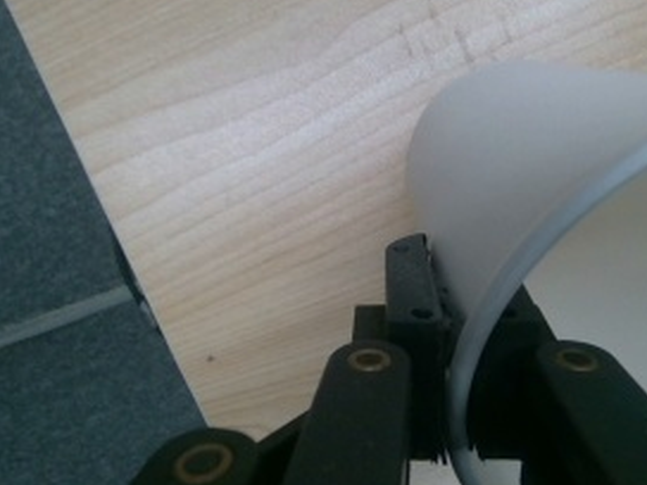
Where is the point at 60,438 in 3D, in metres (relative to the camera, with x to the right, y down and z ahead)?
(-0.475, 0.359, 0.996)

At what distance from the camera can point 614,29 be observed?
175 mm

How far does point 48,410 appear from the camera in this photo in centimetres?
98.6

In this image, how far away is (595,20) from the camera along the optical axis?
0.576ft

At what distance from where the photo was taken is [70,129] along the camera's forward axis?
20.4 centimetres

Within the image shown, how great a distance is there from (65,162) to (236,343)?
81.8 centimetres

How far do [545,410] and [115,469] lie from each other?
109.2 cm

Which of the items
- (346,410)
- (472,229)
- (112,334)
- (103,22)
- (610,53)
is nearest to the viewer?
(346,410)

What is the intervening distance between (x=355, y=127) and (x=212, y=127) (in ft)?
0.172

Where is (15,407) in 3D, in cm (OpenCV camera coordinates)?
(-54.8, 29.8, 99.2)

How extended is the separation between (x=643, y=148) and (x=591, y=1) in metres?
0.147

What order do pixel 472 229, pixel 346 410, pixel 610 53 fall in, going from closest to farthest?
1. pixel 346 410
2. pixel 472 229
3. pixel 610 53

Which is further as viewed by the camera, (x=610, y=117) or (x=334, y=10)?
(x=334, y=10)

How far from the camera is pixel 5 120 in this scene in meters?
0.910

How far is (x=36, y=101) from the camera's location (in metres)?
0.899

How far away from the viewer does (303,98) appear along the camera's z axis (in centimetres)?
19.1

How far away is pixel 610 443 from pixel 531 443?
23 millimetres

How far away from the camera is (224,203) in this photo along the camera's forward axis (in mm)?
199

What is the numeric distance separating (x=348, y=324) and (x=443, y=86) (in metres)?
0.096

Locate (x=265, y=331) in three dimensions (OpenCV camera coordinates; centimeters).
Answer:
(-2.2, 3.5, 20.4)

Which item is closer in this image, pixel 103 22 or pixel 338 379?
pixel 338 379

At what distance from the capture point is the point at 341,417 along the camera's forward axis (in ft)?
0.206
